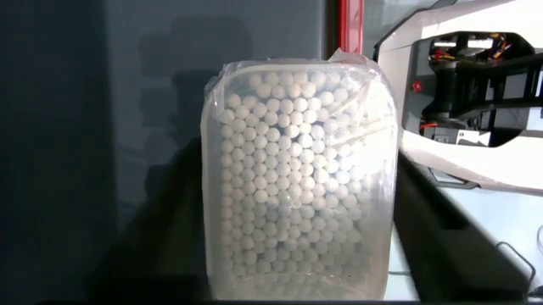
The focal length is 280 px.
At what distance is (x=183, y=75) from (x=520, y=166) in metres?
1.014

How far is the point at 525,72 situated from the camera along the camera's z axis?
678 millimetres

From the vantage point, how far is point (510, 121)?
2.799 ft

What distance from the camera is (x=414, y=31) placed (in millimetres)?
786

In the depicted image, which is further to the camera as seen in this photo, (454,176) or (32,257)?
(454,176)

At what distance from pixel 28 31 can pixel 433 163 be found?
93.6 cm

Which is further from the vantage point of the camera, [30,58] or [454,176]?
[454,176]

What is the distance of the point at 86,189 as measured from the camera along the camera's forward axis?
18.5cm

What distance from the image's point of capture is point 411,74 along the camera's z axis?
0.794 meters

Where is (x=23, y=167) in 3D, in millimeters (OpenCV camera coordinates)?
(-167, 6, 188)

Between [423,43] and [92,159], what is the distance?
0.857 m

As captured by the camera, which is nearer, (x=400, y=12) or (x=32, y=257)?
(x=32, y=257)

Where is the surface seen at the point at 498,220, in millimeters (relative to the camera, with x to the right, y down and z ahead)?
(754, 208, 916)

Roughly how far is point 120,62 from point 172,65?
0.034m

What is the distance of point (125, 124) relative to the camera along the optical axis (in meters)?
0.176

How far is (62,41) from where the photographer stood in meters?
0.174

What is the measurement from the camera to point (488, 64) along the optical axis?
76.7cm

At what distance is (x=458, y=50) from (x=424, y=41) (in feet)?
0.463

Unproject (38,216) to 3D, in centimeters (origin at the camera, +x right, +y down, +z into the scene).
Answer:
(-16.0, 4.1, 19.2)

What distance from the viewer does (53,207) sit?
0.623 ft

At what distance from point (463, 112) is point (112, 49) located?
0.889 m
